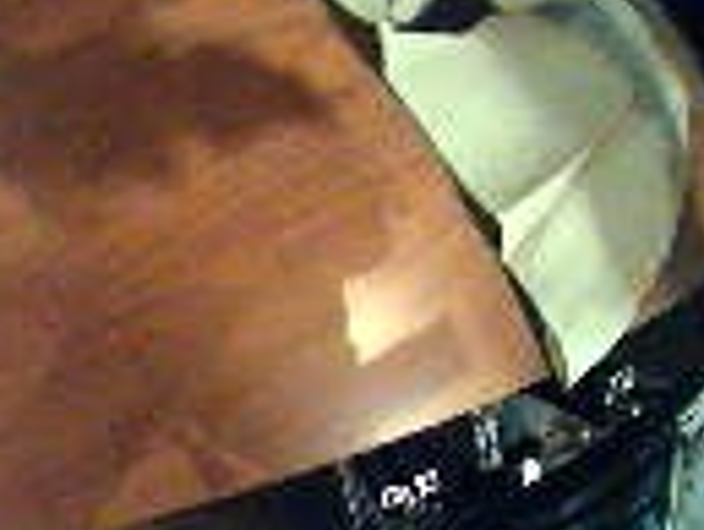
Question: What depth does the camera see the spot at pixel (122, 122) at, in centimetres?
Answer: roughly 19.4 cm

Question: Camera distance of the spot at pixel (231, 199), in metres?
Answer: roughly 0.203 m

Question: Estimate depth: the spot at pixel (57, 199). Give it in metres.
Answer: roughly 0.180 m

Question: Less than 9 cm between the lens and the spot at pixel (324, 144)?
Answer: no

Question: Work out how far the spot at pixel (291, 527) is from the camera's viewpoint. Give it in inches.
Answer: roughly 35.3 in

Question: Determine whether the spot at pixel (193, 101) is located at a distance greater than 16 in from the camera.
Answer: no

